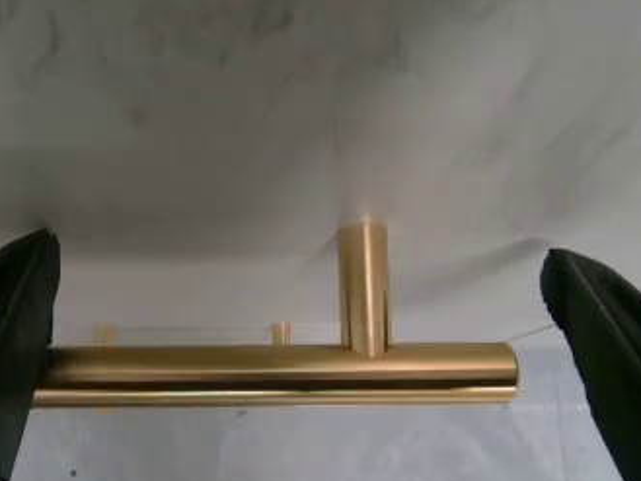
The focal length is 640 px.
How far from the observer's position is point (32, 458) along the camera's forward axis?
47.9cm

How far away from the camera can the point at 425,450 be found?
0.509 meters

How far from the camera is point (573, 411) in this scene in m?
0.527

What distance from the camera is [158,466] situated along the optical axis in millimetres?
486

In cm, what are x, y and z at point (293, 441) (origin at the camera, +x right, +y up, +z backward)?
(-2.3, -16.1, -50.1)

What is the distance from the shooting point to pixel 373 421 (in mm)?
510

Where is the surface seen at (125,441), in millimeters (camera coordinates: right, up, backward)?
(-157, -161, -489)

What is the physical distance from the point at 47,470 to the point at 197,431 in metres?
0.124

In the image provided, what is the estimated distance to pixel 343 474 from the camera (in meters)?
0.498

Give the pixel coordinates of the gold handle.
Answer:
(225,372)

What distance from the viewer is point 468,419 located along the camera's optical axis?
0.518m

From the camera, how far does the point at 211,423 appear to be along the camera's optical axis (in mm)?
498
